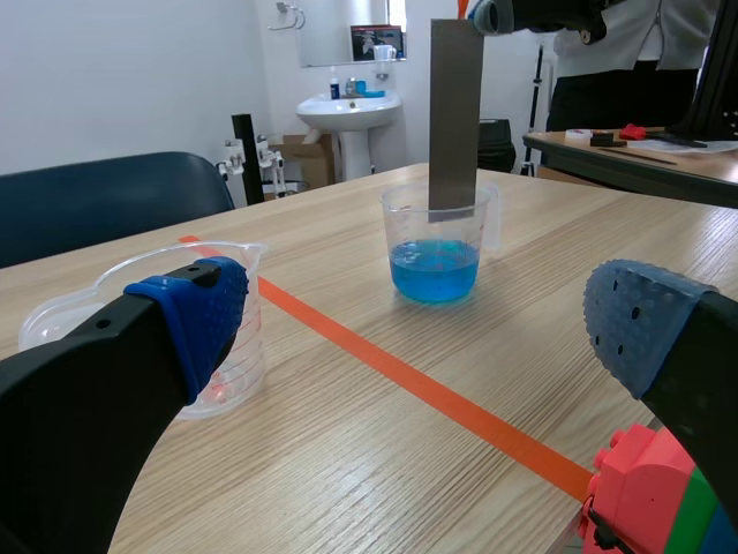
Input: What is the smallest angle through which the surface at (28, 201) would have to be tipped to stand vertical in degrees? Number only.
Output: 25
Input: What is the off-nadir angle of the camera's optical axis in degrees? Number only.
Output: 65
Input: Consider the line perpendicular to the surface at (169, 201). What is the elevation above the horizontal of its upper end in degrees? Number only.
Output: 29
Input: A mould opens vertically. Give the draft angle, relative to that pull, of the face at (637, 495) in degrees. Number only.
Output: 13
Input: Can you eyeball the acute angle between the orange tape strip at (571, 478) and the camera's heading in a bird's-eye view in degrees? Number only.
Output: 39
